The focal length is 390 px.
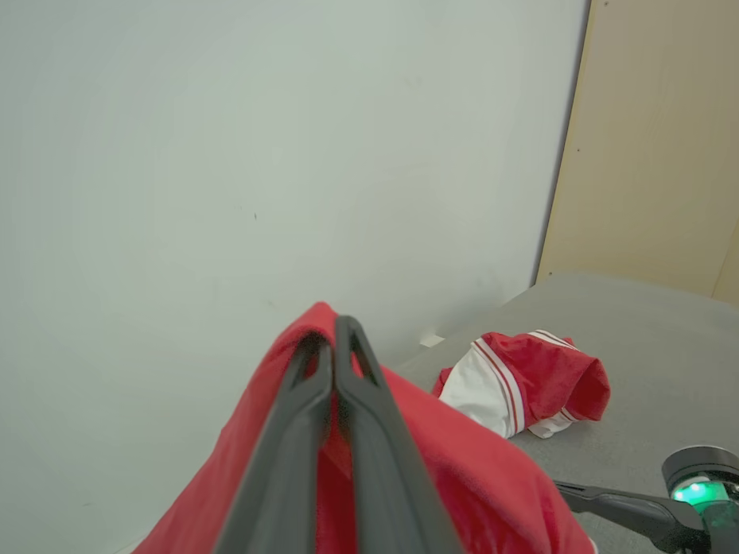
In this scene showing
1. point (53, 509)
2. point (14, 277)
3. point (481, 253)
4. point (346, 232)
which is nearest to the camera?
point (14, 277)

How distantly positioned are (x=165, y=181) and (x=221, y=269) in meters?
0.15

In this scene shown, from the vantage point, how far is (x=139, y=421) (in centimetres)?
54.2

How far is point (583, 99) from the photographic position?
137.3 centimetres

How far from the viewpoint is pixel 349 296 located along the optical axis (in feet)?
2.73

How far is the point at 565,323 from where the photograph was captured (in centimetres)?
87.6

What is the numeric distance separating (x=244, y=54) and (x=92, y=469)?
64.8cm

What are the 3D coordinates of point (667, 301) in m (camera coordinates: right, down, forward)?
(0.740, 0.063, 1.024)

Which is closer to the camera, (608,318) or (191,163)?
(191,163)

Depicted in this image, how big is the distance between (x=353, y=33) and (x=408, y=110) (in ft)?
0.65

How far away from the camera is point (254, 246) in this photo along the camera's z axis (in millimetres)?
633

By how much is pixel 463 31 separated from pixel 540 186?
66.9 centimetres

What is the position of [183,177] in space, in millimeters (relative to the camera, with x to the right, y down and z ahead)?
(-260, -141, 523)

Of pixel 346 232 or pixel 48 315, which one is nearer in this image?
pixel 48 315

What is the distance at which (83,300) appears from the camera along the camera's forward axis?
1.496ft

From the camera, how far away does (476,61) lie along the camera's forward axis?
38.23 inches

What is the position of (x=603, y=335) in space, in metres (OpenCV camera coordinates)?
(0.468, 0.120, 0.818)

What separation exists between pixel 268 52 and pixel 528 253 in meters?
1.17

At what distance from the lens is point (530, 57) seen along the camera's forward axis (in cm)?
116.1

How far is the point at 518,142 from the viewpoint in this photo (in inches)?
48.09

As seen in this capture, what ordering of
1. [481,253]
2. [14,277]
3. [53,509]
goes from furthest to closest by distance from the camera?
1. [481,253]
2. [53,509]
3. [14,277]

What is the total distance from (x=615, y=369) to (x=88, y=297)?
2.732 ft

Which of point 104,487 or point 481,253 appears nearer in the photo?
point 104,487
